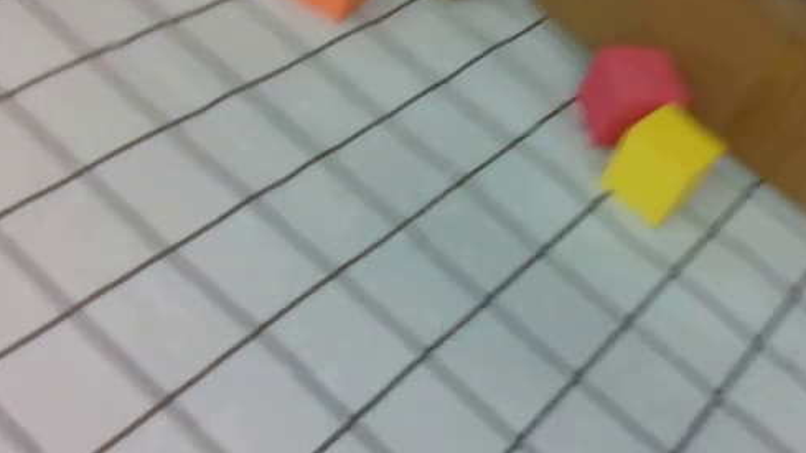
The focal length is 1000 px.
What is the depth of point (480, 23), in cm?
50.6
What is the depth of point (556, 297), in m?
0.411
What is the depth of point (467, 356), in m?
0.379
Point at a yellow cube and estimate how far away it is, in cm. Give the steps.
Location: (666, 152)
Edge pixels: (623, 204), (693, 120)
Span in the image = √((693 - 623)² + (204 - 120)²) = 109 px
True span ≈ 4.9 cm
Depth = focal length × true span / span in the image = 1000 × 4.9 / 109 = 45.0 cm
